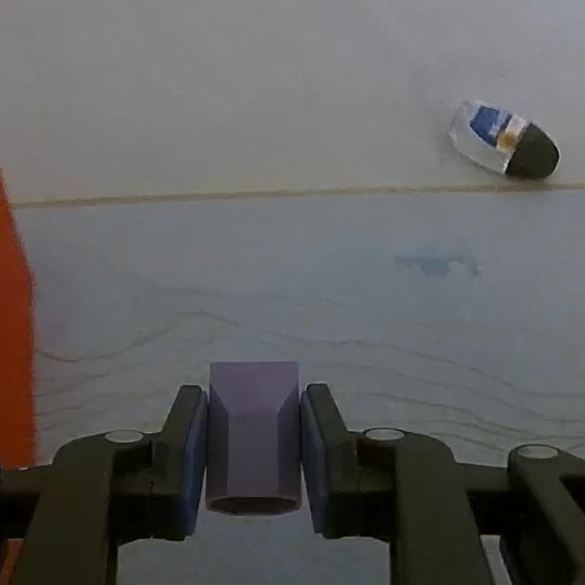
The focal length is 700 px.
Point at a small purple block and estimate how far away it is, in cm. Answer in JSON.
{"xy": [255, 437], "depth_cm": 12.7}
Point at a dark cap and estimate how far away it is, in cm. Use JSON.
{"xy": [533, 154], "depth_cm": 30.8}
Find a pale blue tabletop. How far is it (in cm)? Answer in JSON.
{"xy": [260, 61], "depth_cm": 36.4}
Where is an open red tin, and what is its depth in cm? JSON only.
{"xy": [2, 286], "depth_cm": 21.5}
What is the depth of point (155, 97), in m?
0.342
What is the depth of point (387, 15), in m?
0.401
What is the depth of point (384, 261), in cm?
28.0
